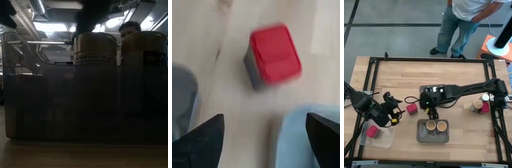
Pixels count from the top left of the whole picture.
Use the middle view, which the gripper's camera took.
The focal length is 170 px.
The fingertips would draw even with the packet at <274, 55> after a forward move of 3 inches.
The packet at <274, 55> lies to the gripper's right.
